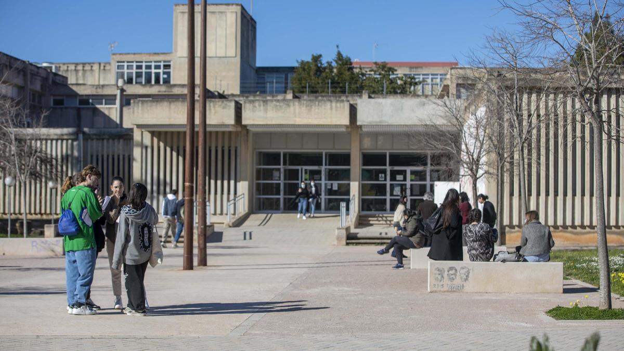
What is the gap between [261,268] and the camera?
51.7ft

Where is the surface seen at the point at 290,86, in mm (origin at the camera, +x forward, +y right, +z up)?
(57719, -1711, 7267)

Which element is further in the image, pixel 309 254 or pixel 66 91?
pixel 66 91

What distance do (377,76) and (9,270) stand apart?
4311 cm

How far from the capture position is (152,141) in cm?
3023

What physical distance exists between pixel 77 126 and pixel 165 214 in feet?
93.6

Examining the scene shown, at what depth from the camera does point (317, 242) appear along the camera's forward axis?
25.1m

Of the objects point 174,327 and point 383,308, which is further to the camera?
point 383,308

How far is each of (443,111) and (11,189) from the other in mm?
16585

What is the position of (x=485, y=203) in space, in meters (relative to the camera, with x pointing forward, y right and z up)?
(17.59, 4.29, -0.68)

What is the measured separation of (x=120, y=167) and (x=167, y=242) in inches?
310

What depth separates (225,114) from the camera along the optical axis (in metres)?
28.5

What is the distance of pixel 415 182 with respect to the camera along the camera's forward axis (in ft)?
106

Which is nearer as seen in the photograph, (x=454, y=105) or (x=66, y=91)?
(x=454, y=105)

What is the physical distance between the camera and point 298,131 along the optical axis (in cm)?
3023

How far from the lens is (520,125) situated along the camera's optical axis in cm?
1914

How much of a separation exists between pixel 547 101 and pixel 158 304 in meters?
10.3

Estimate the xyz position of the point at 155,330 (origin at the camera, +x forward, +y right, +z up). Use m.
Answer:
(7.95, -1.75, -1.74)

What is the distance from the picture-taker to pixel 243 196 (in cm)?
3048

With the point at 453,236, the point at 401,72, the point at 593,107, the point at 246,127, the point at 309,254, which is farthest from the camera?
the point at 401,72

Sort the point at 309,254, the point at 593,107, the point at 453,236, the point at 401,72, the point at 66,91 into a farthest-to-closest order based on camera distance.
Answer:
1. the point at 401,72
2. the point at 66,91
3. the point at 309,254
4. the point at 453,236
5. the point at 593,107

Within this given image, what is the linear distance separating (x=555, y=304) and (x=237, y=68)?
42.9 m

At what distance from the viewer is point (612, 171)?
23531mm
